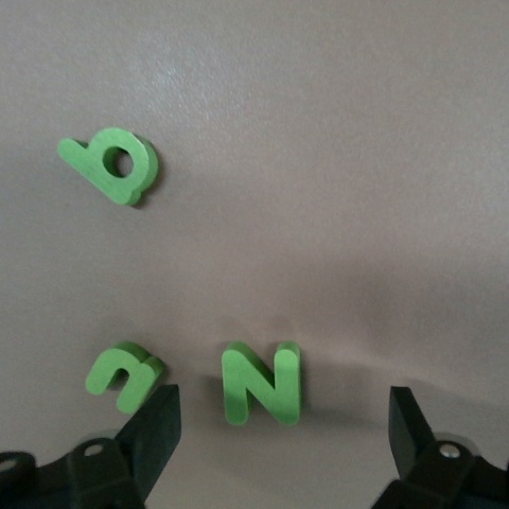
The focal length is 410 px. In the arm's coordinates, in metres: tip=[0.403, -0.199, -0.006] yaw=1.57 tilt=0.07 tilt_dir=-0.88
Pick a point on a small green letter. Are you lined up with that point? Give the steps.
Small green letter: at (246, 375)
Going straight down, the gripper lands at: (284, 414)
Offset right in the image ≈ -0.014 m
Offset up in the image ≈ 0.018 m
Image right, in the arm's axes = (cos(yaw), sin(yaw)) = (cos(1.57), sin(1.57)) = (0.001, 1.000)
Image up, in the arm's axes = (-sin(yaw), cos(yaw)) = (-1.000, 0.001)
Move = offset right × image right + offset up × image up = -0.014 × (0.001, 1.000) + 0.018 × (-1.000, 0.001) = (-0.018, -0.014) m
New position = tip + move = (0.403, -0.199) + (-0.018, -0.014) = (0.385, -0.213) m
Length of the move = √((-0.018)² + (-0.014)²) = 0.023 m
Lined up (within 0.02 m)? 0.023 ≥ 0.02, so no
